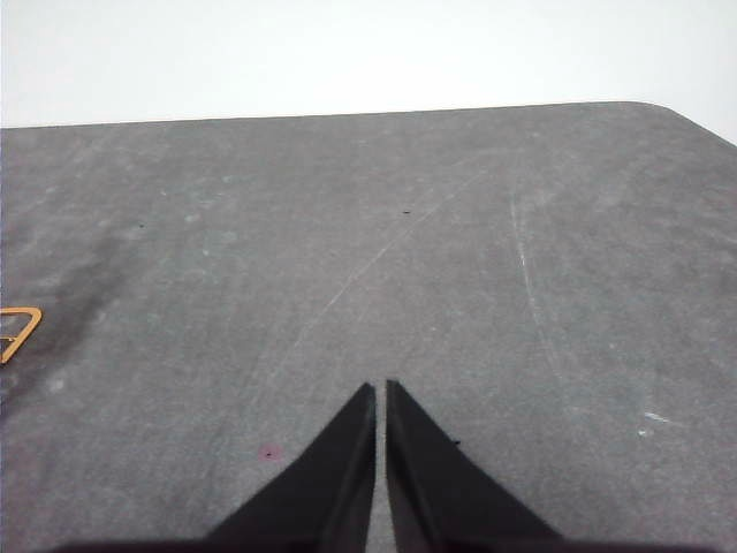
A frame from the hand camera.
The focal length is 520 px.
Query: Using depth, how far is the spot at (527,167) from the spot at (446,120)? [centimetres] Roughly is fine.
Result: Roughly 17 centimetres.
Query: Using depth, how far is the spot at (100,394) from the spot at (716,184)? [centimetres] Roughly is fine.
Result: Roughly 53 centimetres.
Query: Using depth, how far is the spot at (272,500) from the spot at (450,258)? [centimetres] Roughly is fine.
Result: Roughly 33 centimetres.
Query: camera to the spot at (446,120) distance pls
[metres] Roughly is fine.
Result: Looks like 0.66 metres.
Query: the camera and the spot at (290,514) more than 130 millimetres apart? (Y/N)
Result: N
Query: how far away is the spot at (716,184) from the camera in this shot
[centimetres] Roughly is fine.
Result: Approximately 49 centimetres.
